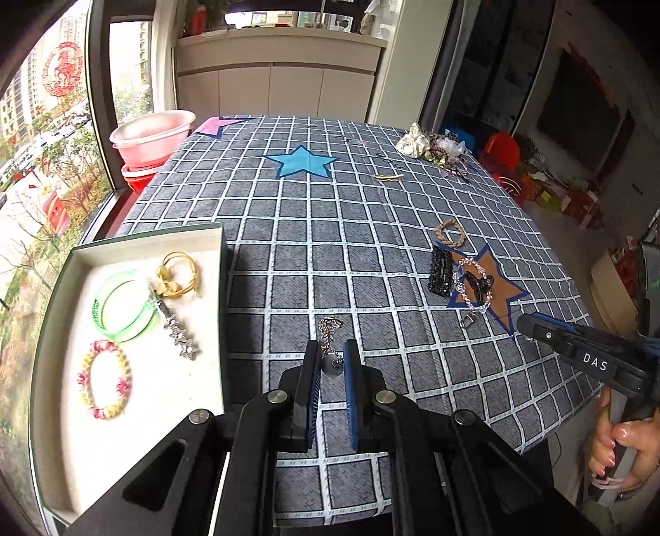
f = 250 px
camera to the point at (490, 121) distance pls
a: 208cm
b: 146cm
b

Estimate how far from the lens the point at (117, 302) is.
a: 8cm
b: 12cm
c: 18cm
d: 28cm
c

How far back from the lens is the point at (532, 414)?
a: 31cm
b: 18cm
b

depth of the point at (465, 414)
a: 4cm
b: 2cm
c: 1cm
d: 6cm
d

